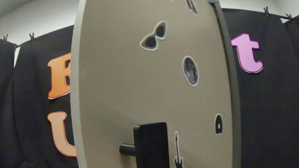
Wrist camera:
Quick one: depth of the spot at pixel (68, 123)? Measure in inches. 37 in
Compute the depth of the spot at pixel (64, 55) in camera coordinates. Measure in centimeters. 105 cm
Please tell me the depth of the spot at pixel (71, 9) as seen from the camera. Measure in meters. 1.29 m
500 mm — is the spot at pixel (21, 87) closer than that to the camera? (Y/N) N
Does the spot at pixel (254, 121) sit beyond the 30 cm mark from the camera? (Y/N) Y
